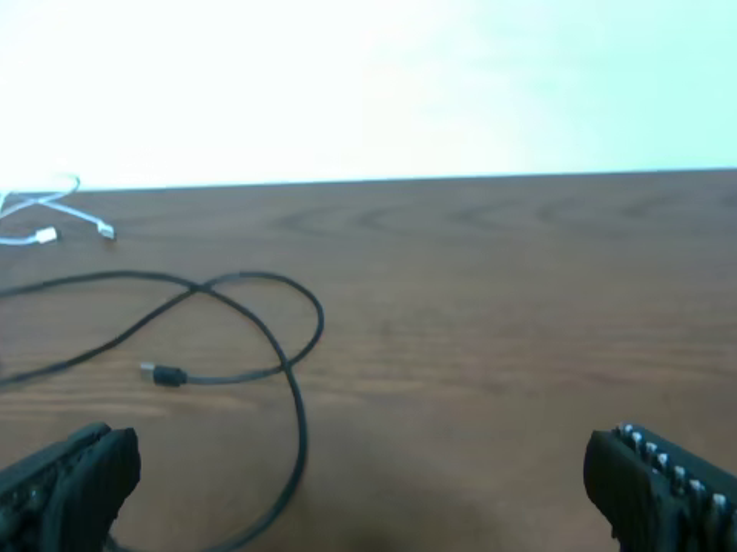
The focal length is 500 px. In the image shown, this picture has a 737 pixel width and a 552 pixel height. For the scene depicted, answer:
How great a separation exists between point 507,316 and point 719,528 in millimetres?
365

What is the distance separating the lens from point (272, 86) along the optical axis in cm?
55.8

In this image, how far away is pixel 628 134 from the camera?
628 millimetres

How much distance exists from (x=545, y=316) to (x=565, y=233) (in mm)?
147

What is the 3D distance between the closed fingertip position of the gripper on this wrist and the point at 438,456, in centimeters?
24.1

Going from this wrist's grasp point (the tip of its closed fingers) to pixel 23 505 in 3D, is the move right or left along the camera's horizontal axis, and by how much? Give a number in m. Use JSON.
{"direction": "left", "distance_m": 0.047}

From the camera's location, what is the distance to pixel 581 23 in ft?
1.796

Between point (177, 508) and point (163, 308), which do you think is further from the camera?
point (163, 308)

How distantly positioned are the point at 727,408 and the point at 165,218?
543 millimetres

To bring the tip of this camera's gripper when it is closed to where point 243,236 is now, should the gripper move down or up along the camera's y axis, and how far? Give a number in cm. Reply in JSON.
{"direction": "up", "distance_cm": 7.5}

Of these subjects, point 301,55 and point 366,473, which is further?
point 301,55

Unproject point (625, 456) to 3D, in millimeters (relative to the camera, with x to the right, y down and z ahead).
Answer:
(46, 33, 90)

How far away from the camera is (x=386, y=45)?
21.38 inches

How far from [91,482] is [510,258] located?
455mm

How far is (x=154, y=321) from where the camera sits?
1.365 feet

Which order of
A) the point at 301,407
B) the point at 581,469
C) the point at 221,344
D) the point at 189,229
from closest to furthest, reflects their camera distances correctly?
the point at 581,469, the point at 301,407, the point at 221,344, the point at 189,229

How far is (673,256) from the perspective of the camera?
501 millimetres

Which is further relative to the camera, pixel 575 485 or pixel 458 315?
pixel 458 315

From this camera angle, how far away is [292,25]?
0.524 meters

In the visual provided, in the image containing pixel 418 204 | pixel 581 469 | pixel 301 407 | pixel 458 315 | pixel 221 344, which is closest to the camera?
pixel 581 469

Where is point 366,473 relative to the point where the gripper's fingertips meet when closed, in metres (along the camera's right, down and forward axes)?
(0.000, 0.088, 0.213)

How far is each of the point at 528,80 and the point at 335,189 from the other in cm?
25.9

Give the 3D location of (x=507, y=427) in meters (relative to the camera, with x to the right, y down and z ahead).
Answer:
(0.093, 0.102, 0.336)

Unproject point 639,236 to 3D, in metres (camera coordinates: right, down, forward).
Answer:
(0.288, -0.042, 0.530)

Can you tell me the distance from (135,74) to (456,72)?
0.355m

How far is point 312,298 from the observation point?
0.440 metres

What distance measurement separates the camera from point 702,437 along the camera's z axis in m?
0.330
